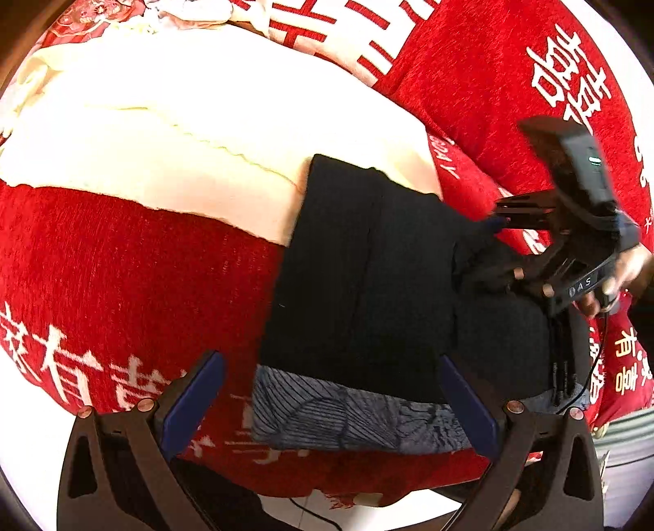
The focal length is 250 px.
[request] What depth would a depth sensor at the camera report for the red cover near 123,262?
[reply] 3.9 inches
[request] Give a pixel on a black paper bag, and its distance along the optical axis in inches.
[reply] I can't find the black paper bag in this picture.
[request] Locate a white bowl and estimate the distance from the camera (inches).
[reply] I'd need a view that shows the white bowl, and this one doesn't.
[request] How far does the spot at pixel 319,375 lie from the point of view of this shot?
[reply] 4.5 inches
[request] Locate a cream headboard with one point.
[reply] I don't see the cream headboard anywhere in the frame.
